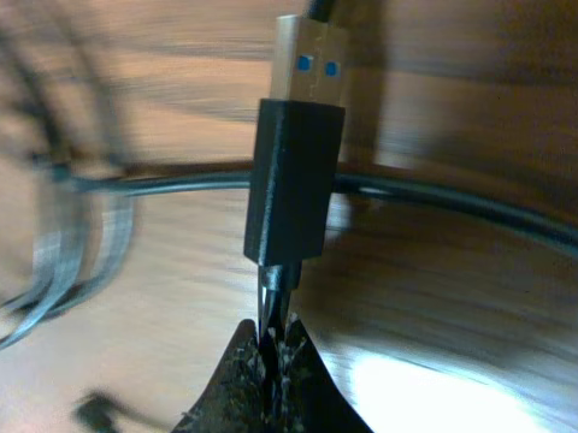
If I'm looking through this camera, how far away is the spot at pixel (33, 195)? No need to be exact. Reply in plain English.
The camera is separated from the spot at pixel (33, 195) by 6 inches.
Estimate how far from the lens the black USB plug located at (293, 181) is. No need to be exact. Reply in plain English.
The distance between the lens and the black USB plug located at (293, 181) is 3 inches.
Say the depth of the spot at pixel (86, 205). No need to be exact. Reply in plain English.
The camera depth at the spot at pixel (86, 205) is 5 inches.
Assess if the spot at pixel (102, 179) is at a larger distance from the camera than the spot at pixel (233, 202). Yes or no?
yes
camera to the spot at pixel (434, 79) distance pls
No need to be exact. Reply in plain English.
The range from the camera to the spot at pixel (434, 79) is 3 inches.
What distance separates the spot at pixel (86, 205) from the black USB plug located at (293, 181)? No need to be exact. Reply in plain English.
Straight-line distance, the spot at pixel (86, 205) to the black USB plug located at (293, 181): 4 inches.
